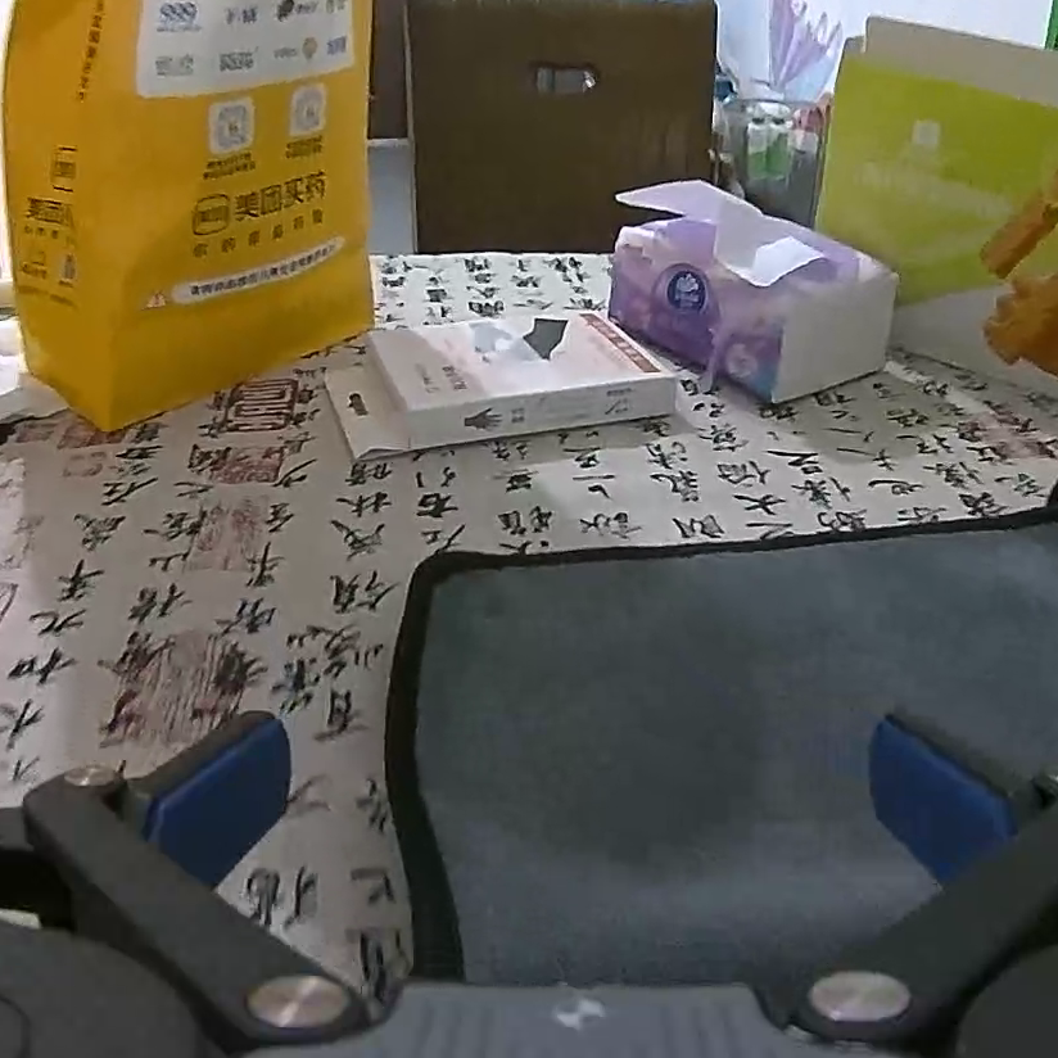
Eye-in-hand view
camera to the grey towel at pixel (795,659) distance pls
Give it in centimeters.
Looks like 29 cm.
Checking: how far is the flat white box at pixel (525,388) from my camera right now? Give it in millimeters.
Somewhere near 426 mm.
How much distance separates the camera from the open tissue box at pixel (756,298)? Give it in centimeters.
I'd estimate 46 cm.
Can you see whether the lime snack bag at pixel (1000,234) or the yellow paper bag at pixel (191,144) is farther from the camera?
The lime snack bag is further.
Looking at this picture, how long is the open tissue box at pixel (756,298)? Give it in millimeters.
It measures roughly 162 mm.
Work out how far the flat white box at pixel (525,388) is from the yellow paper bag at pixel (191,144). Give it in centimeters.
That's roughly 18 cm.
